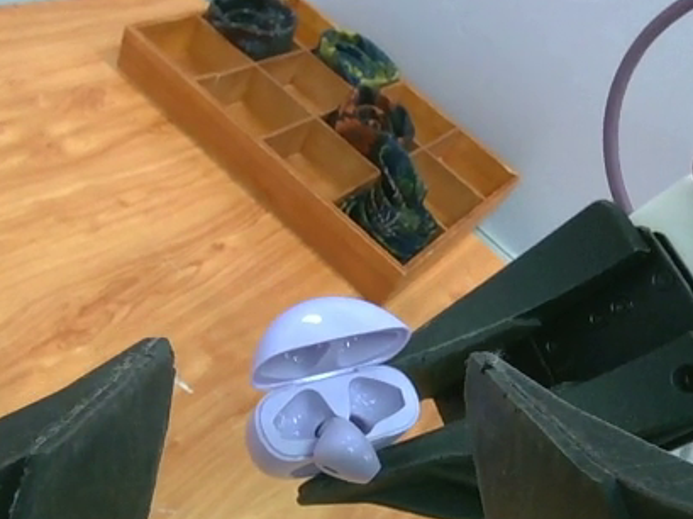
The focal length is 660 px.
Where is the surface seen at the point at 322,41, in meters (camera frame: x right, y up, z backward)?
(-0.026, 0.231, -0.709)

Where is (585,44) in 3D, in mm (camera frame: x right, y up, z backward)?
(236, 212, -668)

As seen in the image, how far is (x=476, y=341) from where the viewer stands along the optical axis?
0.206m

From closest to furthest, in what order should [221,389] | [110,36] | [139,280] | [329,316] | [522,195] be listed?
[329,316] < [221,389] < [139,280] < [110,36] < [522,195]

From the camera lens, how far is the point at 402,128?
0.660 metres

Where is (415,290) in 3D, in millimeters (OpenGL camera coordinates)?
(63, -29, -611)

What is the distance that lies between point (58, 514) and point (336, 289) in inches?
18.96

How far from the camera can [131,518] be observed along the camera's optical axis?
119mm

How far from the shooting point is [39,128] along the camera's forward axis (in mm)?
541

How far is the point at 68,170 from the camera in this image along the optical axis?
1.722 feet

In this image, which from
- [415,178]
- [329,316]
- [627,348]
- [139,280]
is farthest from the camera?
[415,178]

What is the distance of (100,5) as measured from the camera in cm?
69.3

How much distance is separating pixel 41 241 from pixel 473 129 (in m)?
0.491

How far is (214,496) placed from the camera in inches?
15.83

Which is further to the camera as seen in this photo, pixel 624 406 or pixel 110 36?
pixel 110 36

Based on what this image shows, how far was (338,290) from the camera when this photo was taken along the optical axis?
22.37 inches

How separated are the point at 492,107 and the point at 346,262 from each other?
29.4 cm

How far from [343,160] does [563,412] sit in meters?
0.545

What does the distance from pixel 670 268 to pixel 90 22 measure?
63.4 cm

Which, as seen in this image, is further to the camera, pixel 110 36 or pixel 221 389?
pixel 110 36

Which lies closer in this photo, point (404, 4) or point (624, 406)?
point (624, 406)

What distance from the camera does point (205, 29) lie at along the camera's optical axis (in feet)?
2.183

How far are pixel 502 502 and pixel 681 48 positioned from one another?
0.625 meters
